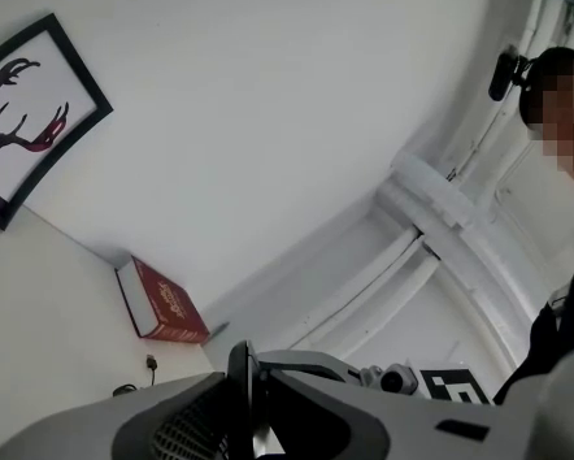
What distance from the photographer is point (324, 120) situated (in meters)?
0.50

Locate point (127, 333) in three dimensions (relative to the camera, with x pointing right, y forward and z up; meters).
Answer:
(-0.245, 0.212, -0.155)

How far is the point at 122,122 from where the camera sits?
20.6cm

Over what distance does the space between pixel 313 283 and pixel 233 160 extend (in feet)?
2.95

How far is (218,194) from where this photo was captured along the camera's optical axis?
0.42m

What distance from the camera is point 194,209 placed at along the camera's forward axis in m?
0.40

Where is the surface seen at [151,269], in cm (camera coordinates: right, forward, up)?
(-30.7, 37.1, -8.1)

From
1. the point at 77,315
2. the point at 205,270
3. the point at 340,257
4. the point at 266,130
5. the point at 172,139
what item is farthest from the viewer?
the point at 340,257

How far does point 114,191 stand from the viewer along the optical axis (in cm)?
24.7

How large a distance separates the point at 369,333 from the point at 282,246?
0.56 m

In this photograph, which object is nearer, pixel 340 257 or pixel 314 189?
pixel 314 189

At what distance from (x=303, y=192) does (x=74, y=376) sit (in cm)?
68.4

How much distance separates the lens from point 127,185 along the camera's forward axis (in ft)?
0.85

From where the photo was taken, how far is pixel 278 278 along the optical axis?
1.08 meters

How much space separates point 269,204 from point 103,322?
492 mm

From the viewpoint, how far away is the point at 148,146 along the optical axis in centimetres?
25.4

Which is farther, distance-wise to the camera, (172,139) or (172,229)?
(172,229)

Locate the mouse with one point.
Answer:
(243,408)
